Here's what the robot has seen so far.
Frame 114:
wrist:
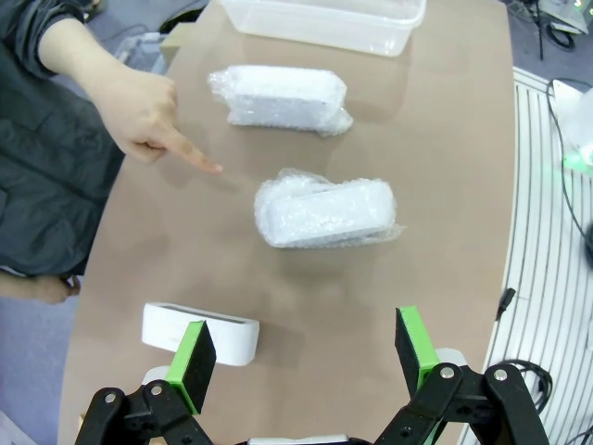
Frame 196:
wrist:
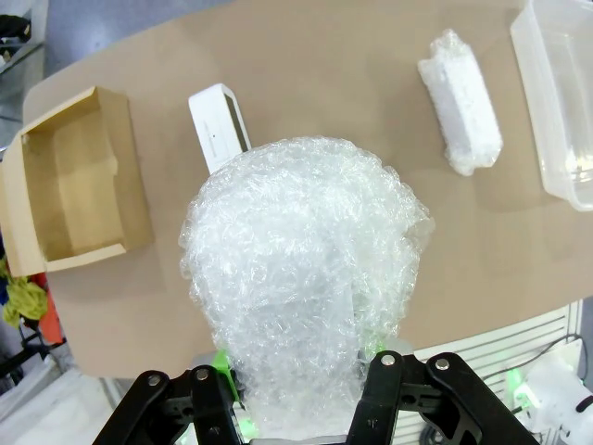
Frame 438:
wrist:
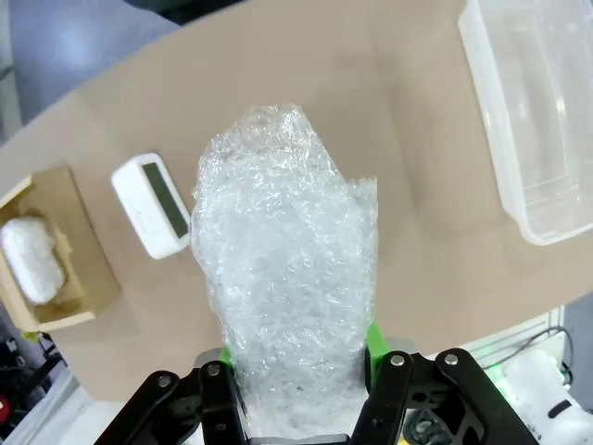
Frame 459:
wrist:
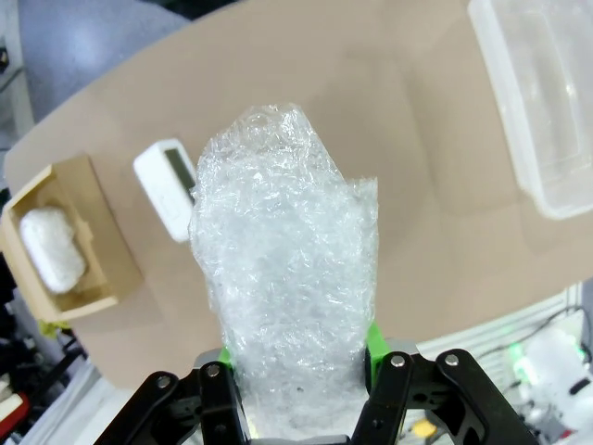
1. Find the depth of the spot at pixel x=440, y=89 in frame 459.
About 403 mm
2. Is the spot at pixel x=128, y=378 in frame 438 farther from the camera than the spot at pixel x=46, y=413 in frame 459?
No
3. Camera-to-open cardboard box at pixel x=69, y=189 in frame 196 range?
About 495 mm
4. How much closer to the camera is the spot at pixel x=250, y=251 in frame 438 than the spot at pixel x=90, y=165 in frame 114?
426 mm
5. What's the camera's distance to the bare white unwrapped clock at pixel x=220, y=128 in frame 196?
About 399 mm
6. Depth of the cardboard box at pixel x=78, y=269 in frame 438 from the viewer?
About 437 mm
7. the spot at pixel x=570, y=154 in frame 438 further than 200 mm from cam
Yes
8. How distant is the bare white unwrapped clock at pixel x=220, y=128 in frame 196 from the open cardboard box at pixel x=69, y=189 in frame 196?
About 325 mm
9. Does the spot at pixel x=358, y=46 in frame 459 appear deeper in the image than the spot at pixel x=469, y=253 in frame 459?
No
